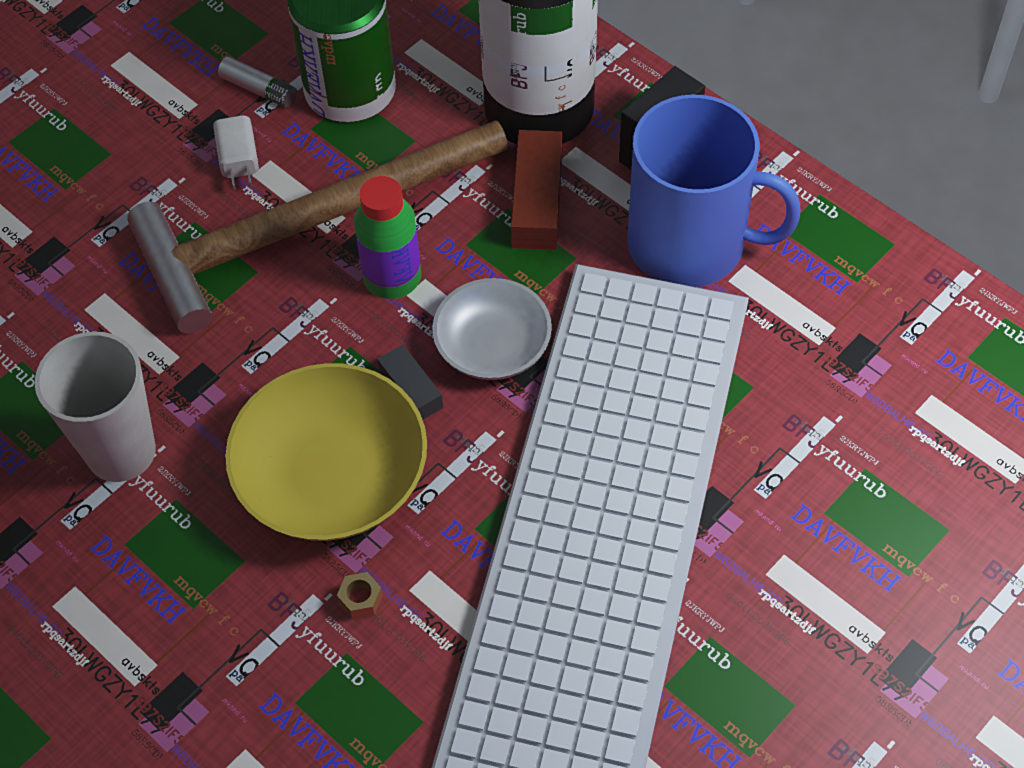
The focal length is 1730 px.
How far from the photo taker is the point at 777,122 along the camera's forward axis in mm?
2418

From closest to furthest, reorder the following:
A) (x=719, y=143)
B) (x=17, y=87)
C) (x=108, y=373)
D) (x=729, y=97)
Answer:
(x=108, y=373)
(x=719, y=143)
(x=17, y=87)
(x=729, y=97)

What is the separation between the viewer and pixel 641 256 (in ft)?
4.207

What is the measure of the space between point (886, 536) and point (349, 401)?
38.5cm

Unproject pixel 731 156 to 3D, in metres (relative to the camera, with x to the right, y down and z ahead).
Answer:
(0.161, -0.167, 1.267)

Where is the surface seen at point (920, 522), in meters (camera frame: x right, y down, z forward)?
(0.279, 0.095, 1.182)

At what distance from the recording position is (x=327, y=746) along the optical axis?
1.107 metres

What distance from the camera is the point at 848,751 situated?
1.098m

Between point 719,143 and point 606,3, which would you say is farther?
point 606,3

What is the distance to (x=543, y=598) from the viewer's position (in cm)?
113.9

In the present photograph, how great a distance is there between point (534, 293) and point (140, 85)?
389 mm

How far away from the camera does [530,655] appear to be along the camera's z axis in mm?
1122

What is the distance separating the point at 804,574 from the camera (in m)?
1.163

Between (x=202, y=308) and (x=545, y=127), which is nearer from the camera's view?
(x=202, y=308)

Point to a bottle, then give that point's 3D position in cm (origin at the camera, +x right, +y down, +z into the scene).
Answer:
(387, 239), at (-8.8, -10.2, 122.5)

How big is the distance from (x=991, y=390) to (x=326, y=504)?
479 millimetres

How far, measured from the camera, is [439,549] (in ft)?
3.866

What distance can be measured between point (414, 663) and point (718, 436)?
27.0 cm

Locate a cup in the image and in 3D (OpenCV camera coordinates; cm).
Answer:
(95, 389), at (-28.8, 0.4, 119.6)
